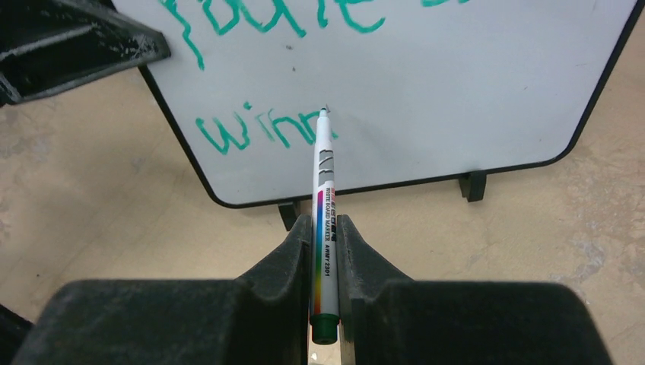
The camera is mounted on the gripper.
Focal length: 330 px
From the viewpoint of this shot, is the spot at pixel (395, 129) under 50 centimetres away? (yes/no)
Yes
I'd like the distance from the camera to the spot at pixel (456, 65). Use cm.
20.5
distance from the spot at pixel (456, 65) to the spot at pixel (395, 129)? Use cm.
5.7
